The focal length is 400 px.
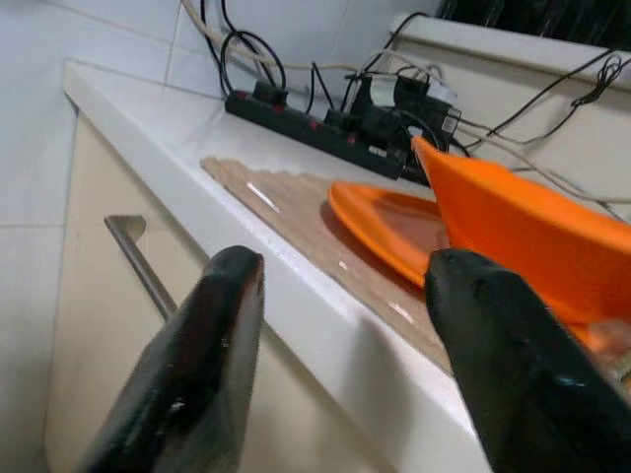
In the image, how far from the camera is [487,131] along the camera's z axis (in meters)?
0.669

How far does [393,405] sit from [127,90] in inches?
17.34

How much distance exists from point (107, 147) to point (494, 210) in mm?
395

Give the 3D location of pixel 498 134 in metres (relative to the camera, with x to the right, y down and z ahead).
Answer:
(0.300, -0.163, 0.659)

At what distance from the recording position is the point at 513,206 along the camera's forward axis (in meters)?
0.175

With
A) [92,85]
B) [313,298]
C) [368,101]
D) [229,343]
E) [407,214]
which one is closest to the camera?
[229,343]

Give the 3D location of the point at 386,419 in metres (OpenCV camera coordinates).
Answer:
(0.026, 0.071, 0.150)

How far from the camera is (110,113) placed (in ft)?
1.195

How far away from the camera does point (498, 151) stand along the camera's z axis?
654mm

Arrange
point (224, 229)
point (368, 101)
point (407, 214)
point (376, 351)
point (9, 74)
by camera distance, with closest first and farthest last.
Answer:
point (376, 351)
point (224, 229)
point (407, 214)
point (9, 74)
point (368, 101)

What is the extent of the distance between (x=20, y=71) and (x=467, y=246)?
51.9 centimetres

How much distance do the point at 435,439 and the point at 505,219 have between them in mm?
103

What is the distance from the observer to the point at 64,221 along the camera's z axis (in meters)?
0.554

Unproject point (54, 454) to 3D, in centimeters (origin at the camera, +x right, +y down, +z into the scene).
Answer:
(-45.2, 38.2, 68.2)

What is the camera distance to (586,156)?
57.2 cm

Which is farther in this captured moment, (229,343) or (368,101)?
(368,101)

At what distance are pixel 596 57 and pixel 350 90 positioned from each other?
37.4 centimetres

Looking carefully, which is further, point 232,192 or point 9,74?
point 9,74

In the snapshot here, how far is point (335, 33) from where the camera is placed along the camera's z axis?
0.701m

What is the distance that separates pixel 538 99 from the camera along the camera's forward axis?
2.013 feet

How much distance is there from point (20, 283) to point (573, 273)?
665mm

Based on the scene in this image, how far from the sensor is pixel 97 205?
443 millimetres

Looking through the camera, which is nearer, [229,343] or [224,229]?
[229,343]
